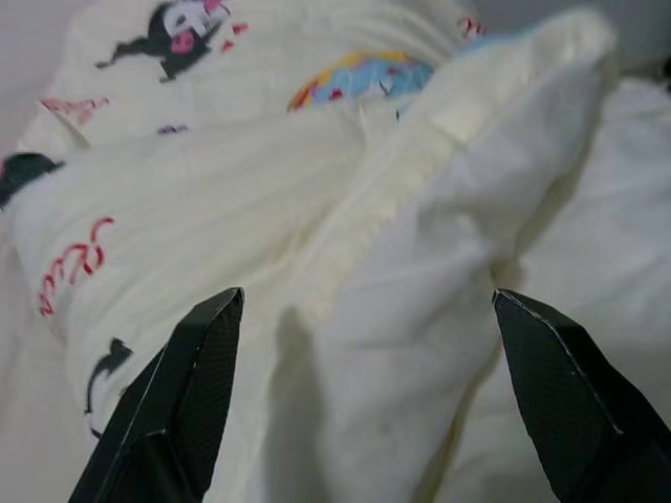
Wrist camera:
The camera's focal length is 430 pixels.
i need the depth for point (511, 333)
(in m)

about 0.107 m

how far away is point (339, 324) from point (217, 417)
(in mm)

about 57 mm

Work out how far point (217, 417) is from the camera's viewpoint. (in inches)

about 3.5 in

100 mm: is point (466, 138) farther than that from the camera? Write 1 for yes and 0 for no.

1

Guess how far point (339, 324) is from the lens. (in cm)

about 13.8 cm

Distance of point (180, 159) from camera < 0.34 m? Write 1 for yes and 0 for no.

1

